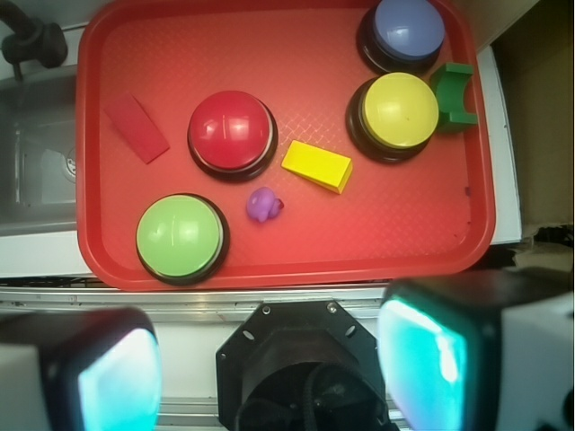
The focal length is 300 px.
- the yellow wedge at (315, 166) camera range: 28.1 cm.
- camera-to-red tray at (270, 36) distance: 30.3 cm.
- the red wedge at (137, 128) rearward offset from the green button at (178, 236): 4.2 cm.
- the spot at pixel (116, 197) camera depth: 29.0 cm.
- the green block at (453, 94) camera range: 29.1 cm.
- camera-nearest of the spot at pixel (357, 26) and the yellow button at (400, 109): The yellow button at (400, 109).
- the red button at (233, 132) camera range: 25.7 cm.
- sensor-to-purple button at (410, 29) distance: 27.5 cm.
